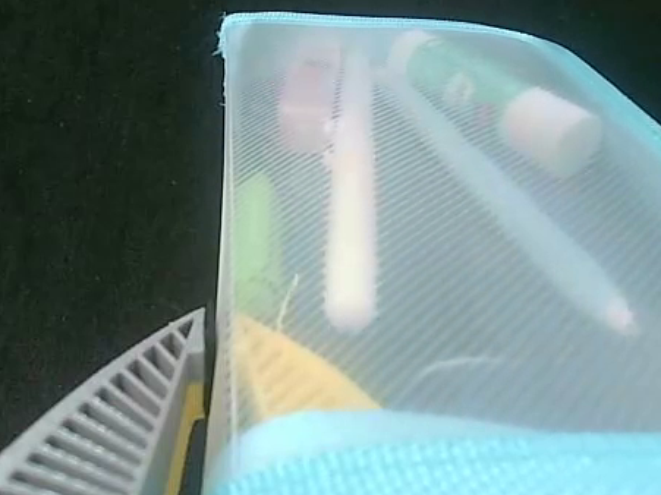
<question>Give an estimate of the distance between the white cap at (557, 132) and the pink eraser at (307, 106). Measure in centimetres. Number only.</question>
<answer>8.6</answer>
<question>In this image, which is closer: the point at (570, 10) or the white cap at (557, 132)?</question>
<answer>white cap at (557, 132)</answer>
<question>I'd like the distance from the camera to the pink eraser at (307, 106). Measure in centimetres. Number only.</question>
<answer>24.0</answer>
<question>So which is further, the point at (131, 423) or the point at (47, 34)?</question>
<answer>point at (47, 34)</answer>
